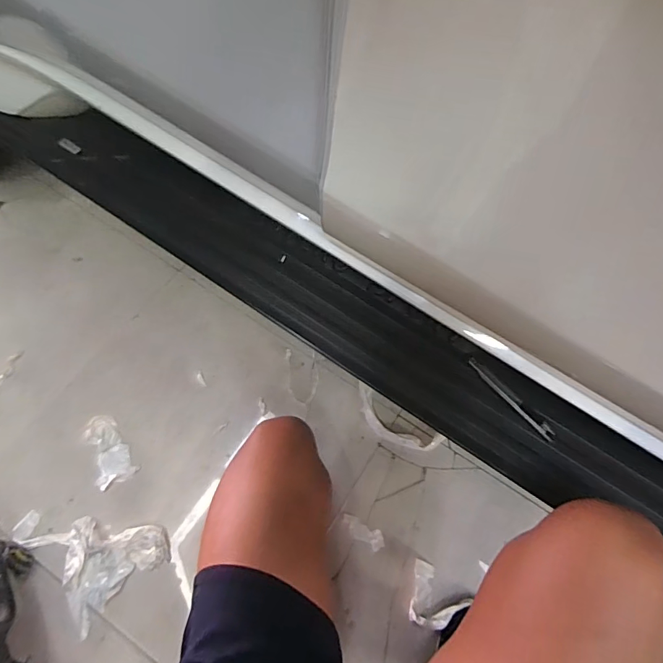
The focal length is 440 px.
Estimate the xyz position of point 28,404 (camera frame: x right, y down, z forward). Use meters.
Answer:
(-0.620, 0.150, 0.902)

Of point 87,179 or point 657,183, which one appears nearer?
point 657,183

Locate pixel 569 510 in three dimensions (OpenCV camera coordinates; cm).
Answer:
(23.6, 17.7, 43.7)

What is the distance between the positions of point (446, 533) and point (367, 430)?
0.815 ft

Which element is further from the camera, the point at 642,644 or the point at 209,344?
the point at 209,344

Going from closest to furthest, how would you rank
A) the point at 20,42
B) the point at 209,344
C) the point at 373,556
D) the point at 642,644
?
1. the point at 642,644
2. the point at 20,42
3. the point at 373,556
4. the point at 209,344

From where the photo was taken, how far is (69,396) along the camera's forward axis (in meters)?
0.901

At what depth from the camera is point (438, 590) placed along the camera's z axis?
2.669ft

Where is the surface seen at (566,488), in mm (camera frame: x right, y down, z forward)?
(279, 187, 524)

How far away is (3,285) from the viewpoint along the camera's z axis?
1.017 m

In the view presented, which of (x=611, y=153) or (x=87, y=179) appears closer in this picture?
(x=611, y=153)

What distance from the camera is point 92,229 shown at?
1.069m

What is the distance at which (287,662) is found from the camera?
1.707 feet

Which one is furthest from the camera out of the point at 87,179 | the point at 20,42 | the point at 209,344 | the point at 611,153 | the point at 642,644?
the point at 209,344

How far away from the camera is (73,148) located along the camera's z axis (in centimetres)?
66.2

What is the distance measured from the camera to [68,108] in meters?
0.641

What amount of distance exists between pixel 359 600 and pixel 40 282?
976 millimetres

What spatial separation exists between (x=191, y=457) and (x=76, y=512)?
0.739 feet

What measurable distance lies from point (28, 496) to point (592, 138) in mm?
1022

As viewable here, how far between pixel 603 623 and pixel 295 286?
1.598 feet

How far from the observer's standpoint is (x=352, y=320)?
24.00 inches

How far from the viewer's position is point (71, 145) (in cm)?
66.3

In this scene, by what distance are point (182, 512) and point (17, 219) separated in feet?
2.697
